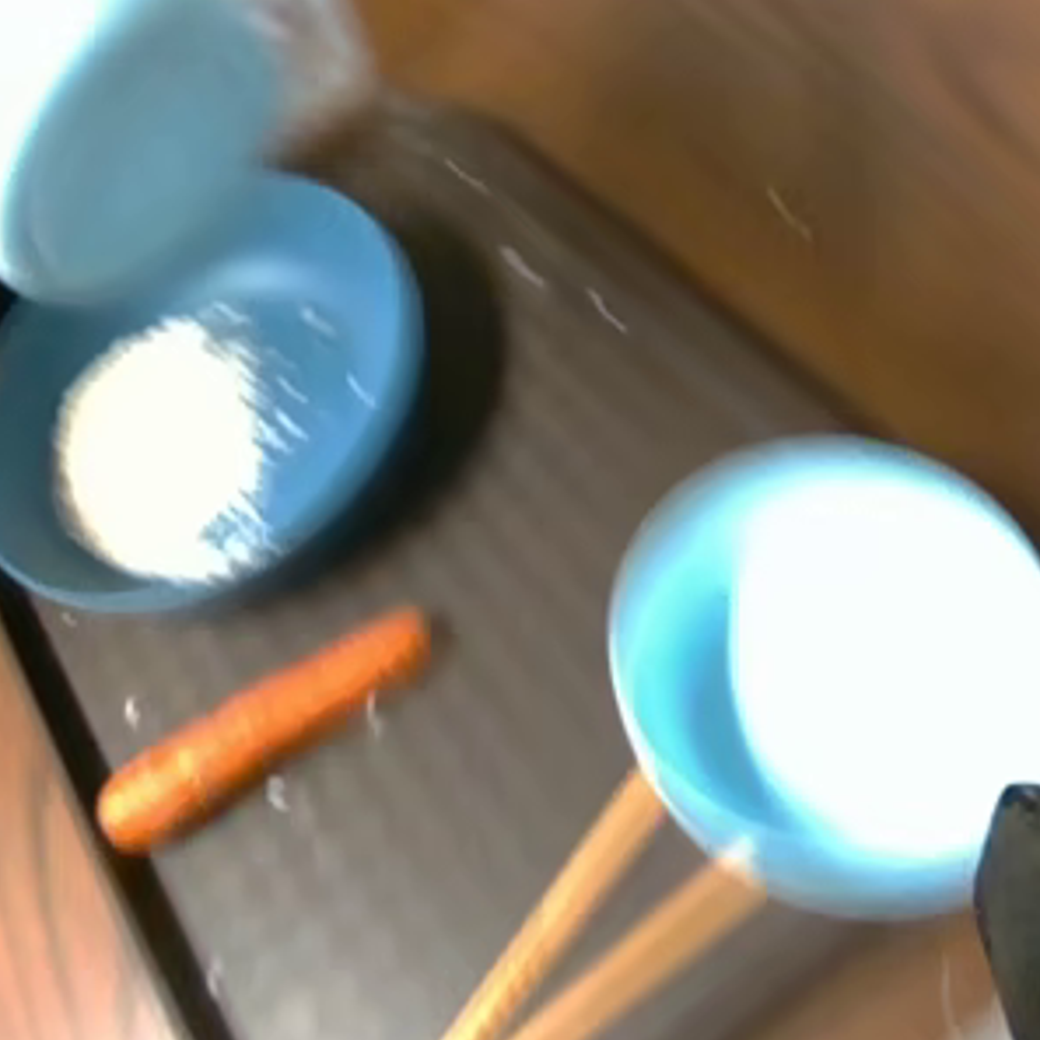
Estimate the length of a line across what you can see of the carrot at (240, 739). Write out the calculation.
Real size ≈ 13.5 cm
Edge pixels: (107, 829), (424, 617)
Size in pixels = √((424 − 107)² + (829 − 617)²) = 381 px
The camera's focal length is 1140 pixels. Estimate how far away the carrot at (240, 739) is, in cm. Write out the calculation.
Depth = focal length × real size ÷ size in pixels = 1140 × 13.5 ÷ 381 = 40.4 cm
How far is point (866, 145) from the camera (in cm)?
45.7
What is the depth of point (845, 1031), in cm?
31.4
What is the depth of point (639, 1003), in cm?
33.3
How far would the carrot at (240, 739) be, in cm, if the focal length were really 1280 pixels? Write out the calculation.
Depth = focal length × real size ÷ size in pixels = 1280 × 13.5 ÷ 381 = 45.4 cm
